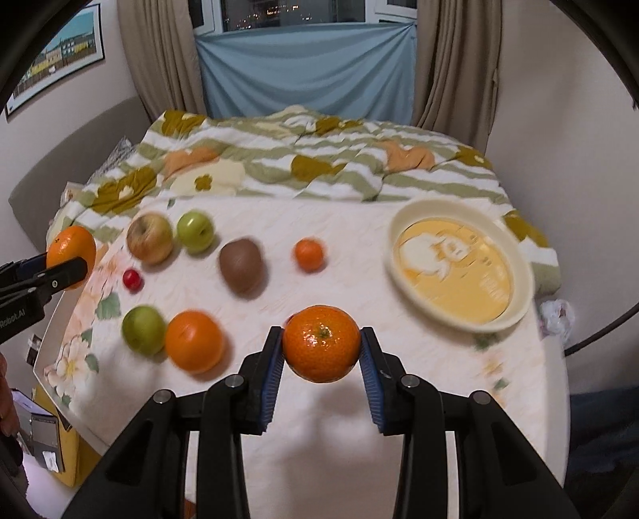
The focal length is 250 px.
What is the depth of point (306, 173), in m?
0.70
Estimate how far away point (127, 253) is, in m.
0.31
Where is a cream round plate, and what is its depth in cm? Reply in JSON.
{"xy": [523, 276], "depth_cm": 22.5}
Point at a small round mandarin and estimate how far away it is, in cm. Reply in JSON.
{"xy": [322, 342], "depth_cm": 9.8}
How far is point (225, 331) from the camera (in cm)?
23.2
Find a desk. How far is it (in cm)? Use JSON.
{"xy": [340, 288], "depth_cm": 26.0}
